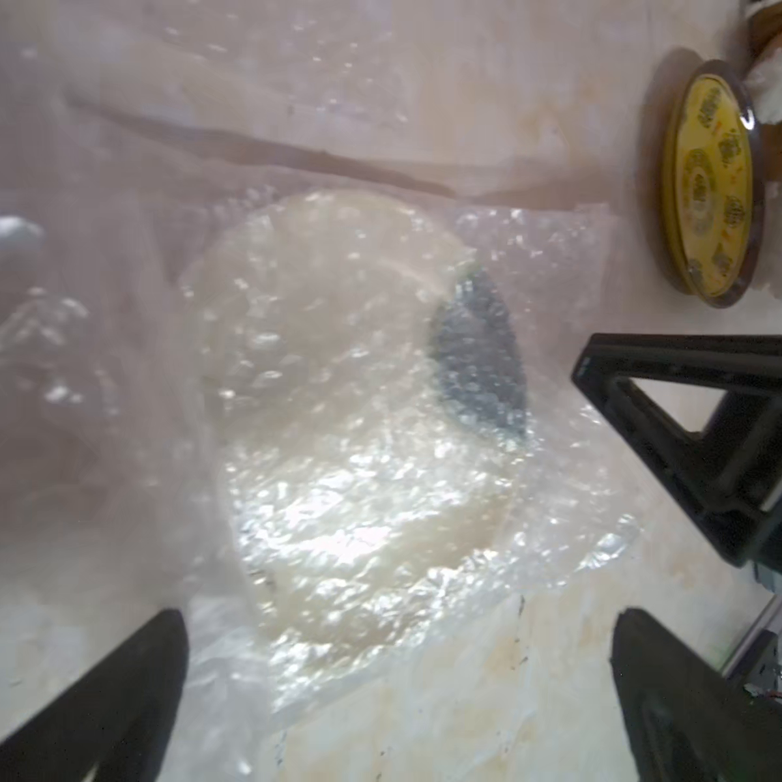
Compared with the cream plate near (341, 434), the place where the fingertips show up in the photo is lower.
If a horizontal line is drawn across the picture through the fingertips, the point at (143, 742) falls below it.
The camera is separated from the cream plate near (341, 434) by 6.4 inches.
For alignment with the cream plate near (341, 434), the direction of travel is left.
